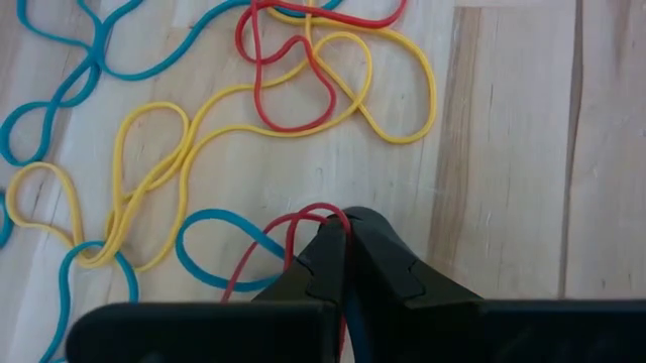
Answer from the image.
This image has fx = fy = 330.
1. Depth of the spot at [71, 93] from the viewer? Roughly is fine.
Approximately 0.17m
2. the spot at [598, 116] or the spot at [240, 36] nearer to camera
The spot at [598, 116]
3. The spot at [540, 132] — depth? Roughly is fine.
Approximately 0.12m
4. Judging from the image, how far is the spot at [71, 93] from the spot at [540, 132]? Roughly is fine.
Approximately 0.21m
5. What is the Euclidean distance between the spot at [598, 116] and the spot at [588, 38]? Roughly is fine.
Approximately 0.03m
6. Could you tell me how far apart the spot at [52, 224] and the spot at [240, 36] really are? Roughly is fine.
Approximately 0.13m
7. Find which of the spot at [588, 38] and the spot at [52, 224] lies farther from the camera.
The spot at [52, 224]
